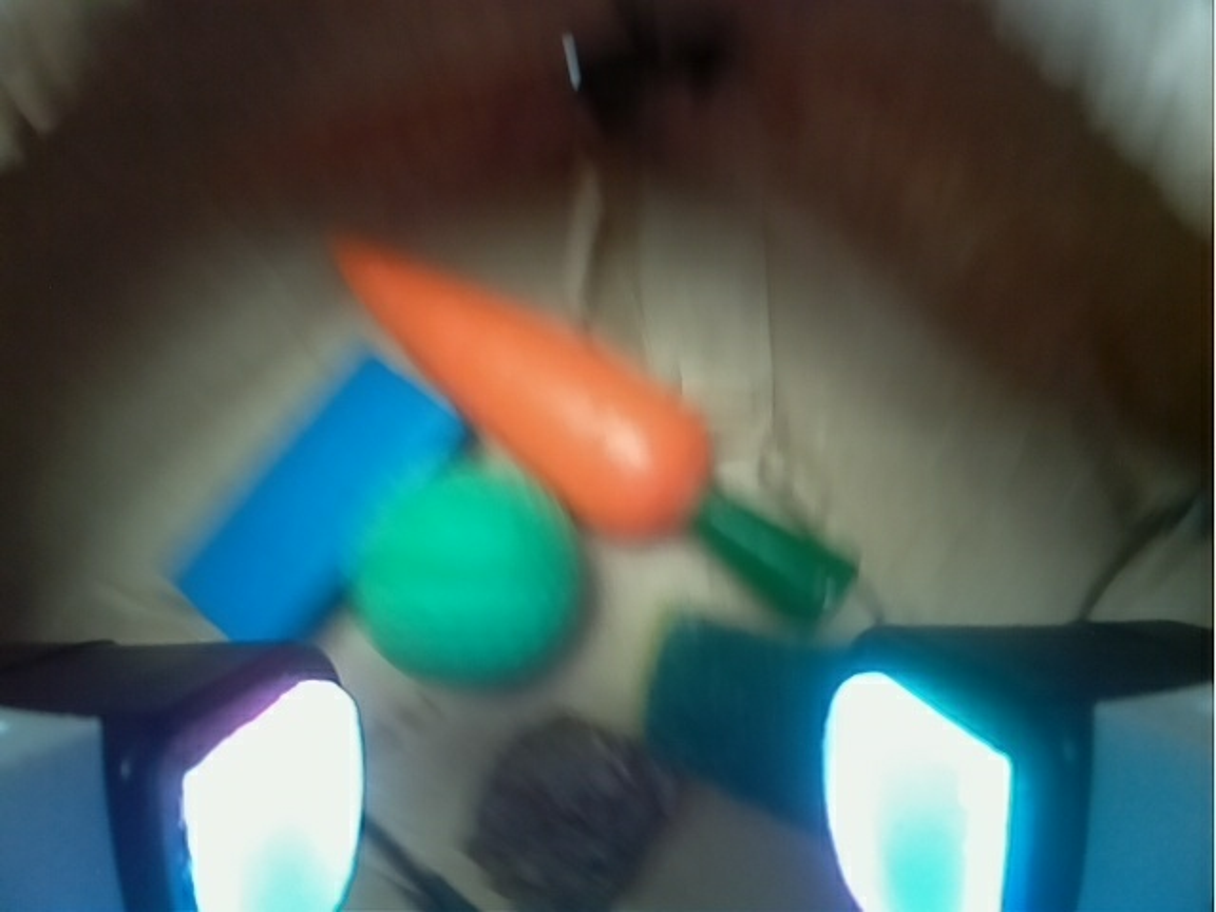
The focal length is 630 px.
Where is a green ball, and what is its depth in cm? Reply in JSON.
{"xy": [470, 569], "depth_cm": 10.6}
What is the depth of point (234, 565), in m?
0.126
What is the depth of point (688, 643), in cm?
10.8
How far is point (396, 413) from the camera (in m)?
0.130
